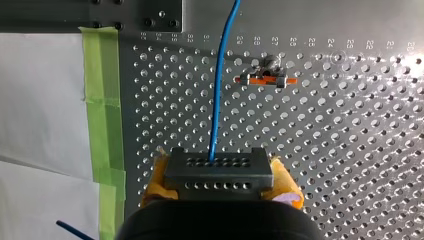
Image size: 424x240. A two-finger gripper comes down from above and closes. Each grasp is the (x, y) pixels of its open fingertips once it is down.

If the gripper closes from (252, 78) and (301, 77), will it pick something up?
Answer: No

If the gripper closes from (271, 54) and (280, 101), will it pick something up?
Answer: Yes

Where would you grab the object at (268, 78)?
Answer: [[265, 97], [267, 55]]

